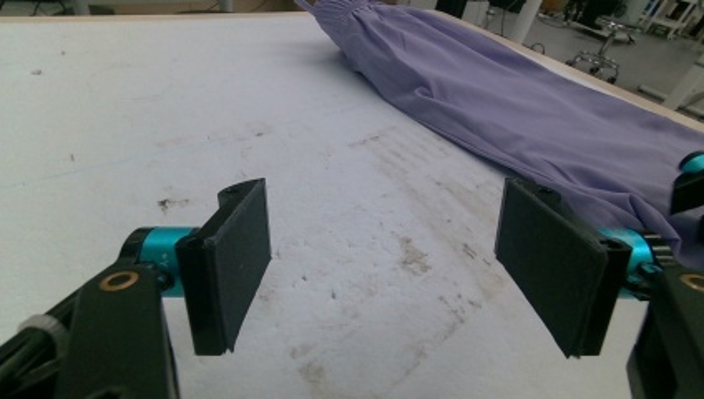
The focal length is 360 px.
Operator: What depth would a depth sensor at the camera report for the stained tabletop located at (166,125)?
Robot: Approx. 8.3 inches
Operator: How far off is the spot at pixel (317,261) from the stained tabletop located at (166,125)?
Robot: Approx. 5.1 inches
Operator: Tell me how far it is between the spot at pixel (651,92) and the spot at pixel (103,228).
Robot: Approx. 145.7 inches
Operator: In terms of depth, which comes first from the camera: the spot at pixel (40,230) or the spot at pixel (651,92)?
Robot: The spot at pixel (40,230)
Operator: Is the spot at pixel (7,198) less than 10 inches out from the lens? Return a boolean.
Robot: True
